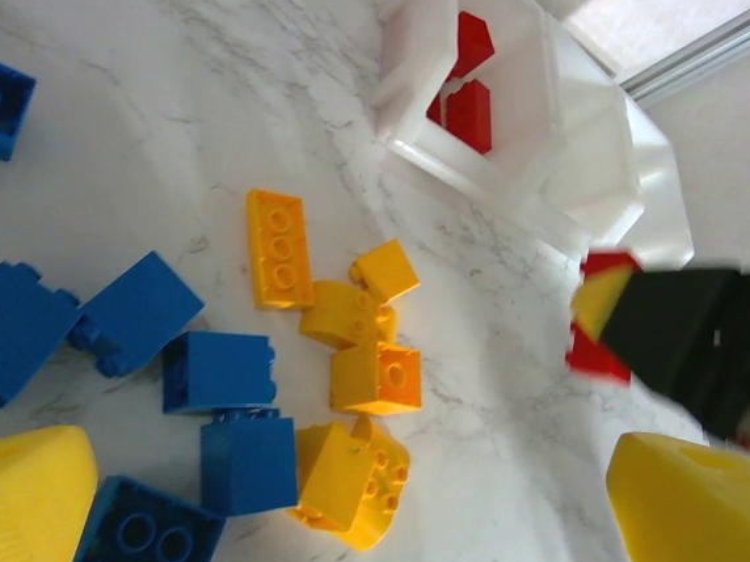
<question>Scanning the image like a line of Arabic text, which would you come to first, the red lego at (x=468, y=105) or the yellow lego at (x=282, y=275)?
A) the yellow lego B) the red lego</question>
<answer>B)</answer>
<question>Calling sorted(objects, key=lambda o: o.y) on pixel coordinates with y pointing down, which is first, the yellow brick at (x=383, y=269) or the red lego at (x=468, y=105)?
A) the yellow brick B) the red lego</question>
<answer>B)</answer>
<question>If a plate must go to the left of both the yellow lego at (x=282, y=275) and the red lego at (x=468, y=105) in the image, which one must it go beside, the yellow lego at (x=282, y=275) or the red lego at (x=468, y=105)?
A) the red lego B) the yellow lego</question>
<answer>B)</answer>
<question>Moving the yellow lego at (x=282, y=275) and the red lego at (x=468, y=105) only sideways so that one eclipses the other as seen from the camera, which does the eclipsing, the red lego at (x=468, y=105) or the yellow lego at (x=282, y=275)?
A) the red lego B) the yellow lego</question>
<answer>B)</answer>
